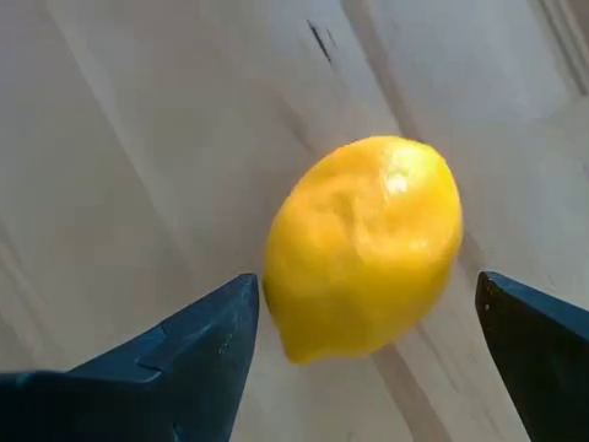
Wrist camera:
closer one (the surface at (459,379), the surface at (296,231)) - the surface at (296,231)
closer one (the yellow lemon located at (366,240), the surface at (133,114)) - the yellow lemon located at (366,240)
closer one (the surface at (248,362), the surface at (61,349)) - the surface at (248,362)
